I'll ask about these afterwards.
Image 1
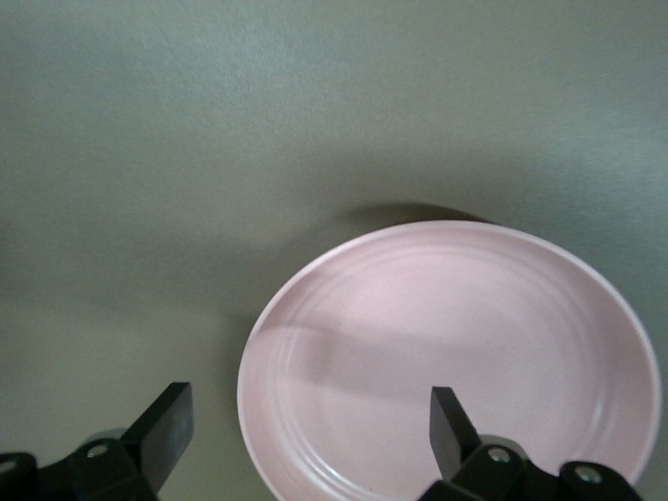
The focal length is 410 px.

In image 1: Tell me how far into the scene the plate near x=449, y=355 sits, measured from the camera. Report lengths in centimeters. 20.9
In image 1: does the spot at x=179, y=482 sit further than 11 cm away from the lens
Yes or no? Yes
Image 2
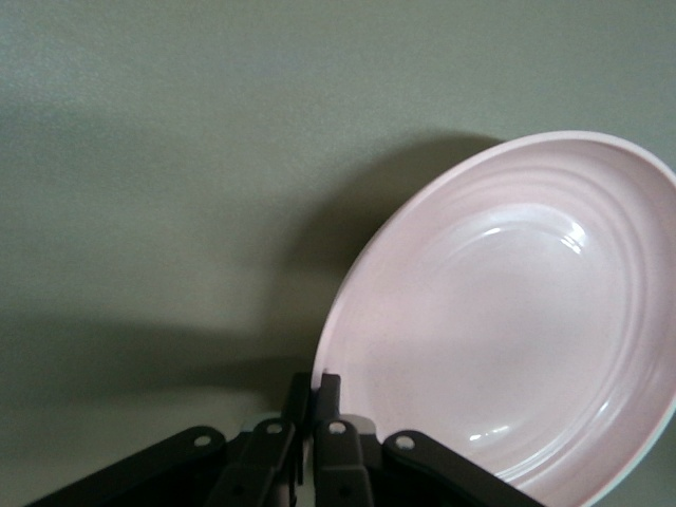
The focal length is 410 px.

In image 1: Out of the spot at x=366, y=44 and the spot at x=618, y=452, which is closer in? spot at x=366, y=44
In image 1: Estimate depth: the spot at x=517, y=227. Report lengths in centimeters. 18.9
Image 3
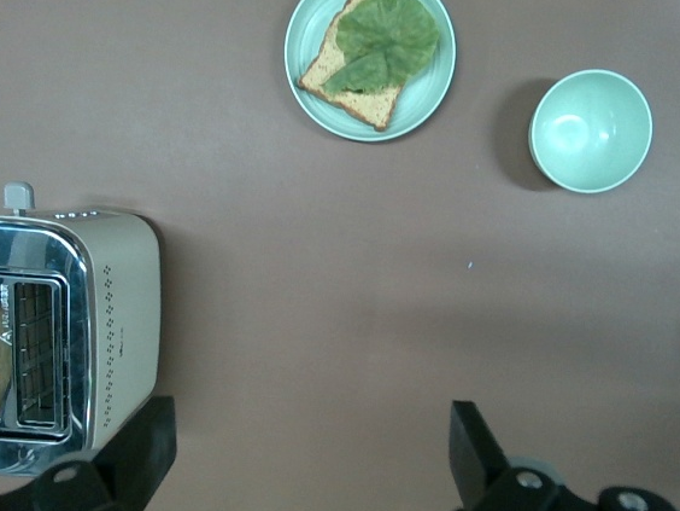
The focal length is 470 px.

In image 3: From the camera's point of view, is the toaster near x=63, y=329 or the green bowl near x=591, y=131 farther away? green bowl
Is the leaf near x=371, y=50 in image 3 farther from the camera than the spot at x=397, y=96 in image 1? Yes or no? Yes
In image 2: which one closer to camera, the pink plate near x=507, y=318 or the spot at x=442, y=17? spot at x=442, y=17
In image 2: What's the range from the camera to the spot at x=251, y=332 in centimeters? 17.2
